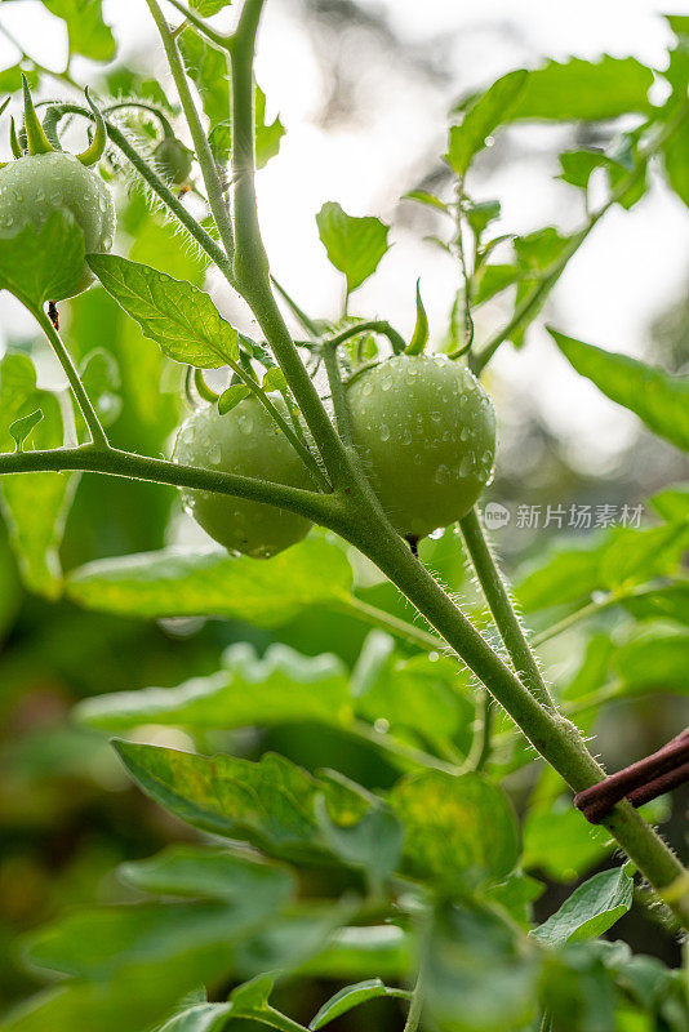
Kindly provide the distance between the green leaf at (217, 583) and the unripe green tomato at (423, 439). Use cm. roughly 15.4 cm
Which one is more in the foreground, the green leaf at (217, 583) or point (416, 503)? point (416, 503)
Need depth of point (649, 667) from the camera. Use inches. roughly 21.1 in
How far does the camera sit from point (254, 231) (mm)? roughly 370 mm
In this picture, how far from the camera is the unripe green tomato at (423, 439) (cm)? roughly 39.8 cm
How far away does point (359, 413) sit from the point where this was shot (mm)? roughly 400 mm
